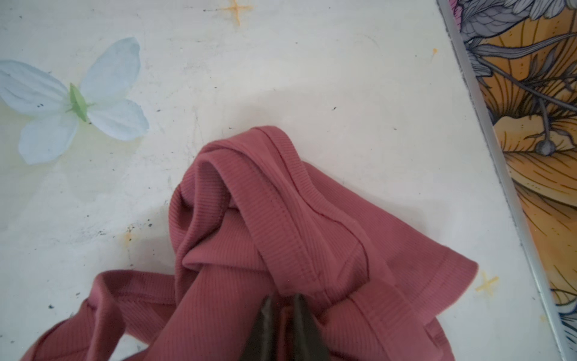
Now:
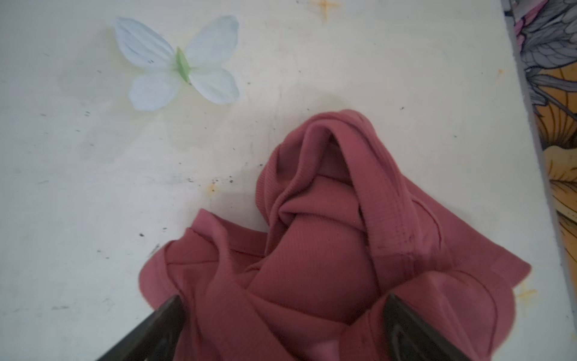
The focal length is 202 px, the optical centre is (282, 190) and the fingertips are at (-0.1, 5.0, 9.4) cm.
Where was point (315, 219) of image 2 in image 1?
[217, 270]
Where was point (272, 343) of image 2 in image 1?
out of view
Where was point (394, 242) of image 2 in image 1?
[301, 282]
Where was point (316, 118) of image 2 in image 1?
[204, 151]
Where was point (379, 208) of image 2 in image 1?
[278, 248]
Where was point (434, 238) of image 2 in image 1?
[358, 262]
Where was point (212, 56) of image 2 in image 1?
[112, 87]
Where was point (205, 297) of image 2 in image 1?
out of view
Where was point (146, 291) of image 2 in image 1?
out of view
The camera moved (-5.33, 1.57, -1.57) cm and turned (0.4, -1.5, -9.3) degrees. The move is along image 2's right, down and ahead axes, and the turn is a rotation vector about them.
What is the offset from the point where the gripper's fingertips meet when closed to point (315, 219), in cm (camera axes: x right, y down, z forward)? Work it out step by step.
In image 1: (217, 270)
Lens distortion: small
Without the rotation = (217, 270) rotated by (-0.4, 1.5, 9.3) degrees = (211, 260)
Disparity in x = 211 - 315 = -104 px
Pixels from centre = 211 - 282 = -71 px
Depth = (focal length × move right - pixels from centre × move ahead) / disparity = (202 × (-5.33) - (-71) × (-1.57)) / (-104) = (-1076.66 - 111.47) / (-104) = -1188.13 / (-104) = 11.4 cm
Right of the camera = (x - centre x) × depth / focal length = (315 - 282) × 11.4 / 202 = 1.9 cm
Down from the camera = (y - centre y) × depth / focal length = (219 - 190) × 11.4 / 202 = 1.6 cm
Offset = (right, down, depth) - fingertips = (1.9, 1.6, 11.4) - (-0.1, 5.0, 9.4) = (2.0, -3.4, 2.0) cm
Would closing now pinch that exact spot? no
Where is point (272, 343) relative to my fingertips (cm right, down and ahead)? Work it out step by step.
In image 1: out of view, so can't triangulate
Depth ≈ 7.8 cm
Right of the camera ≈ -0.4 cm
Down from the camera ≈ 5.6 cm
Offset = (right, down, depth) - fingertips = (-0.4, 5.6, 7.8) - (-0.1, 5.0, 9.4) = (-0.3, 0.6, -1.6) cm
Would closing now pinch that exact spot? yes
